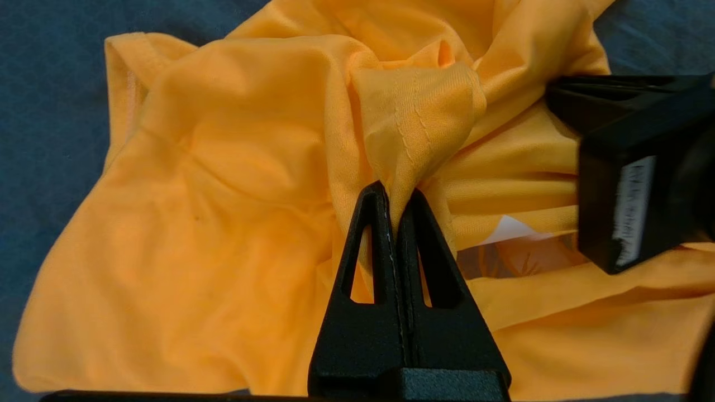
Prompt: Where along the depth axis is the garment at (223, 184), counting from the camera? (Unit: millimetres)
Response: ~163 mm

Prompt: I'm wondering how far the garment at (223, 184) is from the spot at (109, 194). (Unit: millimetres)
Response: ~49 mm

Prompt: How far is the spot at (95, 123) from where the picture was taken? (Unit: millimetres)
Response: ~172 mm

